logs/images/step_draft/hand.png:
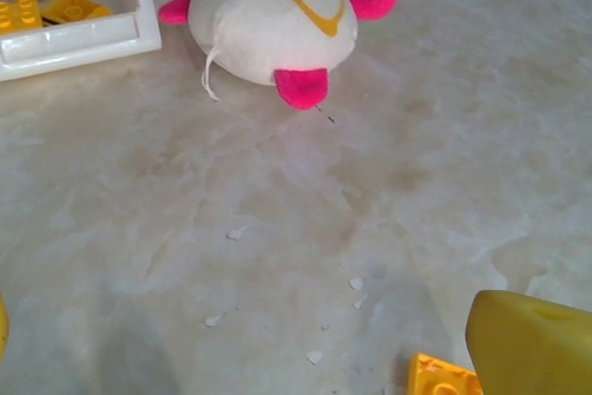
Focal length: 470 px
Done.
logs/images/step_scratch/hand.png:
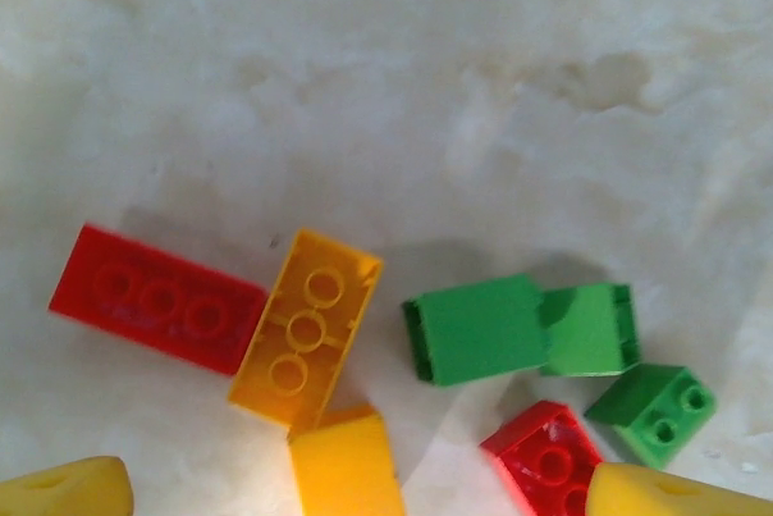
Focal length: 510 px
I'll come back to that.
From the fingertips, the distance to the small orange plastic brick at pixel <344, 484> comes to 6.8 centimetres.
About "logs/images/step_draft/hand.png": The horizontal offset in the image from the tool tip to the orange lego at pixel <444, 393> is 9.7 centimetres to the right.
